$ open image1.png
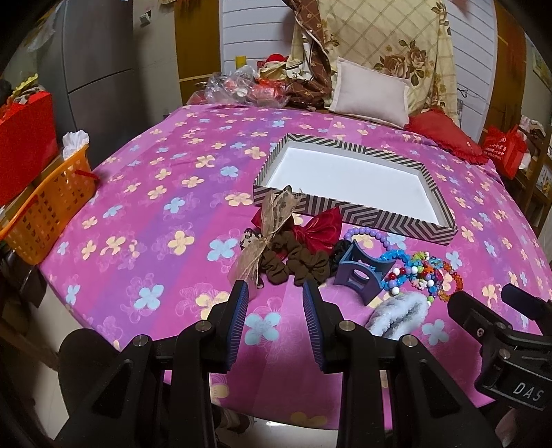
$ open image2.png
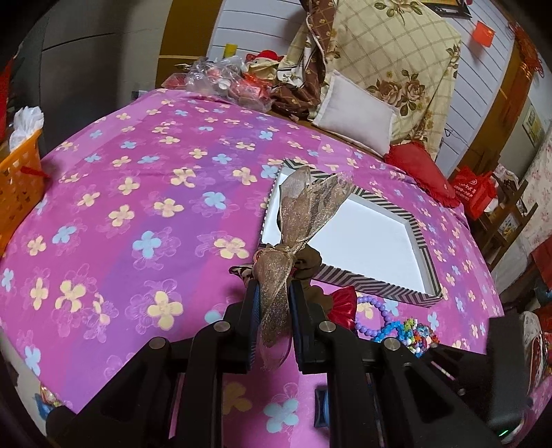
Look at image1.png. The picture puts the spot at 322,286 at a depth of 228mm.
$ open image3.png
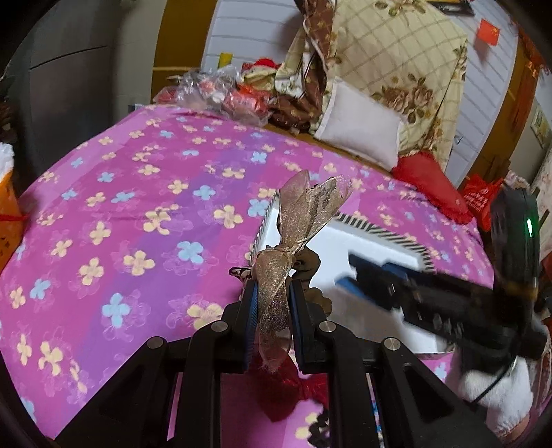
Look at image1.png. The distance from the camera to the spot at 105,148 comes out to 869mm.
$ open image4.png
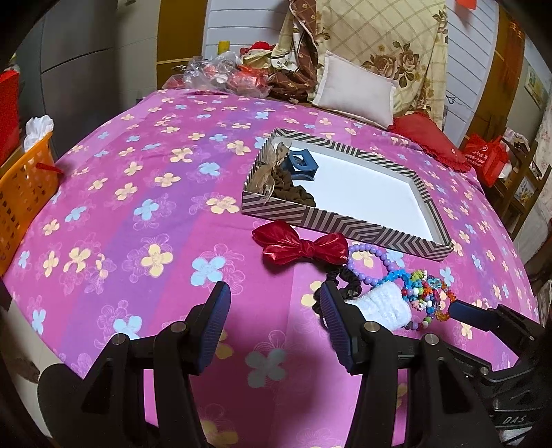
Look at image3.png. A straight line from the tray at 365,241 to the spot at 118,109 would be 1712mm long.
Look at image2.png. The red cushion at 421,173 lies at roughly 738mm from the camera.
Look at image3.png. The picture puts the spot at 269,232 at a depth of 317mm.
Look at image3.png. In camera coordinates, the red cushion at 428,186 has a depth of 671mm.
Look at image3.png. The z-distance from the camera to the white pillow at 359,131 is 791mm.
